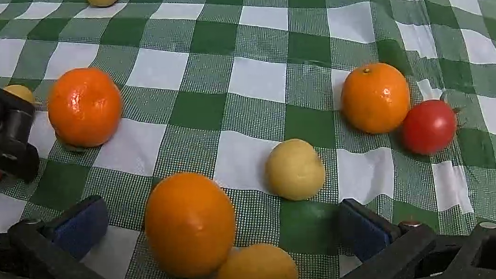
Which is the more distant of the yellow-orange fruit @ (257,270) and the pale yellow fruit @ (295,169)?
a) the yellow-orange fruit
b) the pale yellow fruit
b)

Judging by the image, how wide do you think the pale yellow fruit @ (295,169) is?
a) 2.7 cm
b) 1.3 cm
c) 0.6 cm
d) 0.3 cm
a)

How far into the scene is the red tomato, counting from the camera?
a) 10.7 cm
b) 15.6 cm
b)

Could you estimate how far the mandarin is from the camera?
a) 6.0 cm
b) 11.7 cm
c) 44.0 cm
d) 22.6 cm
b)

